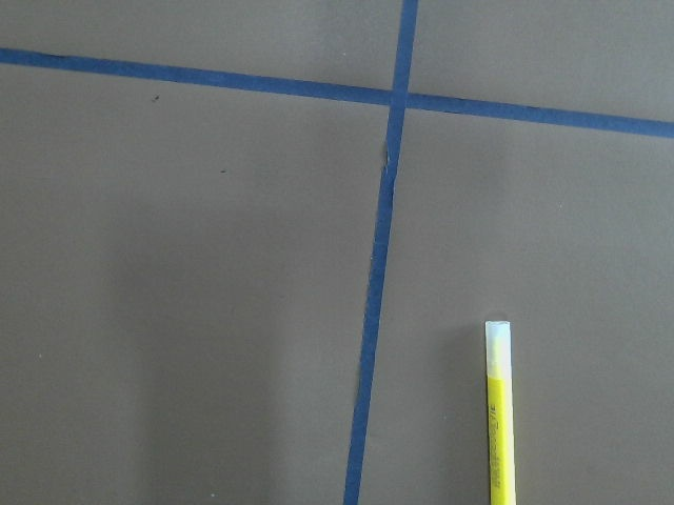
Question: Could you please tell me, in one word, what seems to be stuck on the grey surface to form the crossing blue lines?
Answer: Tape

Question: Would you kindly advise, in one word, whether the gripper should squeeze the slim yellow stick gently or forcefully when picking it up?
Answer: Gently

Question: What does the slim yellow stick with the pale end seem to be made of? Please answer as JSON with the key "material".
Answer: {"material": "plastic"}

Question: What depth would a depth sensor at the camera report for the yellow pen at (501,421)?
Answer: about 32.7 centimeters

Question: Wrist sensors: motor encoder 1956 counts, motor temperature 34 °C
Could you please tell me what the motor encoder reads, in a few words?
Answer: 1956 counts

